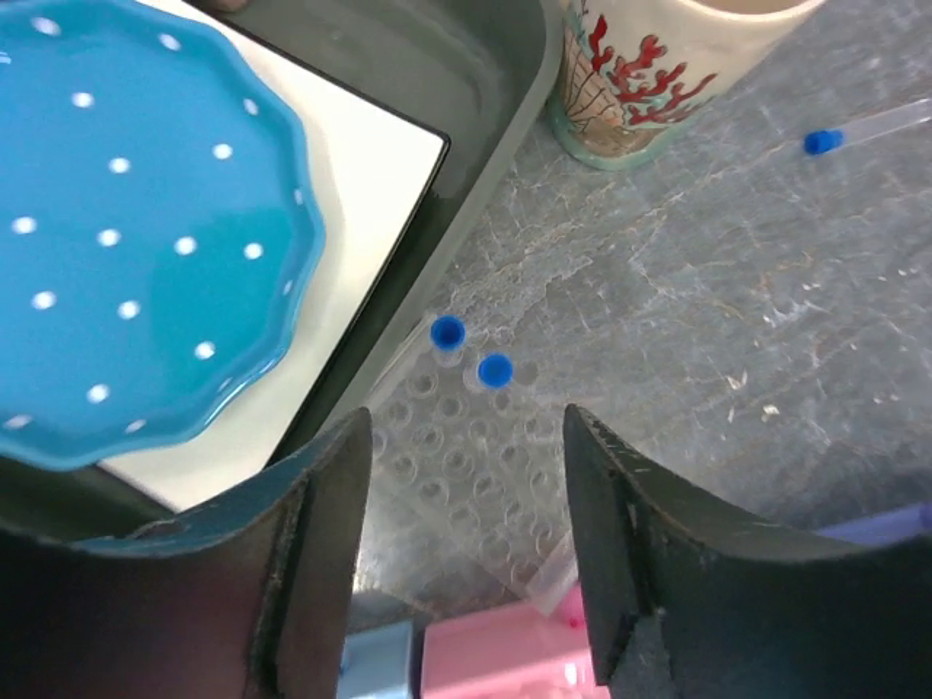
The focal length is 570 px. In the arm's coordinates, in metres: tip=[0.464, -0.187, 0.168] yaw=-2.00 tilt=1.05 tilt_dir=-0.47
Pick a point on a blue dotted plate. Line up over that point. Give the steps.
Blue dotted plate: pixel (131, 233)
Going straight down, the gripper lands at: (452, 436)
Gap right in the picture ≈ -0.143 m
Gap up in the picture ≈ 0.086 m
Picture right, in the arm's axes = (cos(yaw), sin(yaw)) = (cos(-2.00), sin(-2.00)) = (-0.416, -0.909)
Picture up, in the arm's axes = (-sin(yaw), cos(yaw)) = (0.909, -0.416)
Move = gap right · picture right + gap up · picture up = -0.143 · (-0.416, -0.909) + 0.086 · (0.909, -0.416) = (0.138, 0.094) m
Goal = tip + move = (0.464, -0.187) + (0.138, 0.094) = (0.602, -0.093) m
Distance to move = √(0.138² + 0.094²) = 0.167 m
Lined up already (within 0.02 m)? 0.167 ≥ 0.02, so no
